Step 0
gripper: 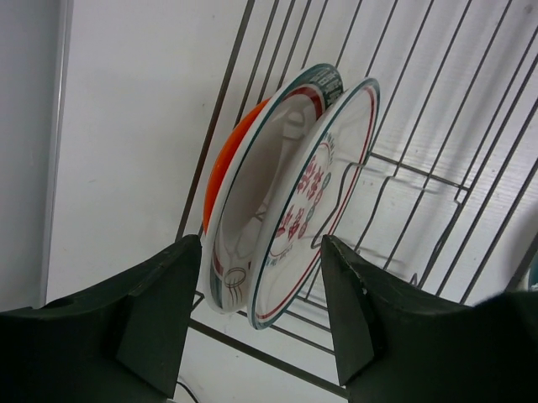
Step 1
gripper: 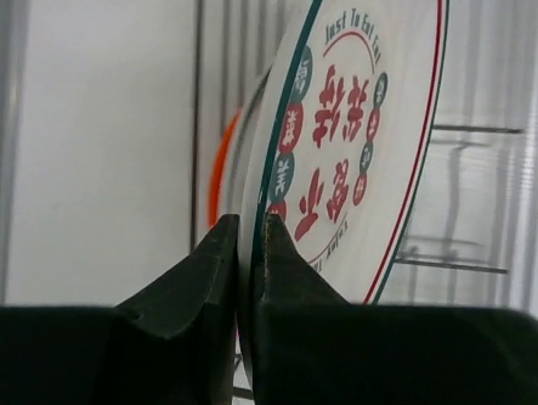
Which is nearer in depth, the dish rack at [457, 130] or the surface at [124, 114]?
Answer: The dish rack at [457, 130].
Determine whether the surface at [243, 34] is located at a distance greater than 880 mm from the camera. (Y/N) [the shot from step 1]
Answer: N.
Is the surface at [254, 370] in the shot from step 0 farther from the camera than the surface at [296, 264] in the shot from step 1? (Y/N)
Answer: Y.
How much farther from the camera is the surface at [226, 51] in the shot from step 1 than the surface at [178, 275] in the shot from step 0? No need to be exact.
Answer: 290 mm.
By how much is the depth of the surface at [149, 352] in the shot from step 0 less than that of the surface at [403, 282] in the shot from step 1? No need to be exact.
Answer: 309 mm.
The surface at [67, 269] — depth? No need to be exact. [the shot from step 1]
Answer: 475 mm.
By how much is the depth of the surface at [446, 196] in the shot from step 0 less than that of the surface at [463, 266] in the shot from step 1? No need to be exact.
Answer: 66 mm.
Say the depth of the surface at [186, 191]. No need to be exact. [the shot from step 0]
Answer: 378 mm.
